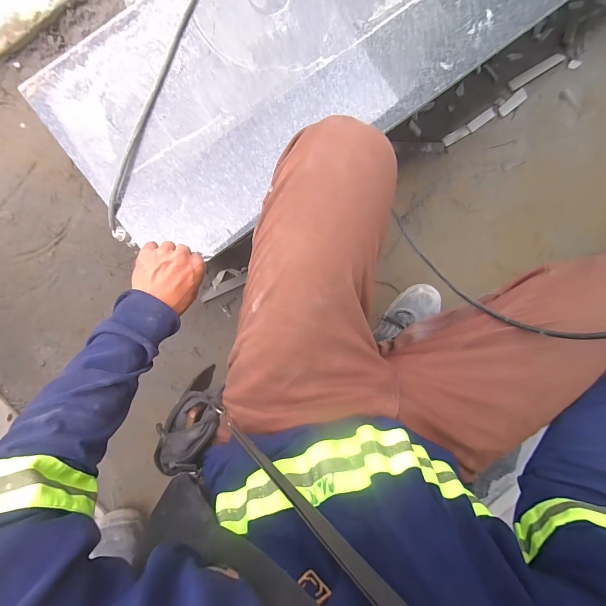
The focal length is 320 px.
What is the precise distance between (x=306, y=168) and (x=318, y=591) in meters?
0.333

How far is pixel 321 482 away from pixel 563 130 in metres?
0.975

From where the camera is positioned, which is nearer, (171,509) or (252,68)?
(171,509)

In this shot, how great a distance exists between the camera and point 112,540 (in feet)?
2.068

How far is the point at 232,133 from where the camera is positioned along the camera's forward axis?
53.4cm

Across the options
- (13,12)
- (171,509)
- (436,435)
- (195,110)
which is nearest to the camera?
(171,509)

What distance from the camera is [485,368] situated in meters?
0.378

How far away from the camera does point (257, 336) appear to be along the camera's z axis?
1.126 feet

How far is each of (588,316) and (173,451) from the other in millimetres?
527

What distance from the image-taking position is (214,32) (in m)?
0.524

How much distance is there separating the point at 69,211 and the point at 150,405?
47.8 cm

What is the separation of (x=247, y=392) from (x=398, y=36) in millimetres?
622

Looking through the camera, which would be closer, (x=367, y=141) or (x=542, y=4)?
(x=367, y=141)

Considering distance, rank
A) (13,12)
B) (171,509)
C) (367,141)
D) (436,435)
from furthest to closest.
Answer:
(13,12) → (436,435) → (171,509) → (367,141)

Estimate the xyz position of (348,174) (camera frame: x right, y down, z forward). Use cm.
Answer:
(4.0, -11.4, 28.7)

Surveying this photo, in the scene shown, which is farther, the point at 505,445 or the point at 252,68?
the point at 252,68

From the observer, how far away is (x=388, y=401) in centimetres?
36.0

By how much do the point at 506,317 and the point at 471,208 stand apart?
20.07 inches

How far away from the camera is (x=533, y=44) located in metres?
0.769

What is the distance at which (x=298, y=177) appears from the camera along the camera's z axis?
301mm

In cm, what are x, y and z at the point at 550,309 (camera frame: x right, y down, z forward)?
(28.3, 0.9, 36.9)

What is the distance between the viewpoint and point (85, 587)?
22.0cm

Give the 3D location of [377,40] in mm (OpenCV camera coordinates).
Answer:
(122, -435, 546)
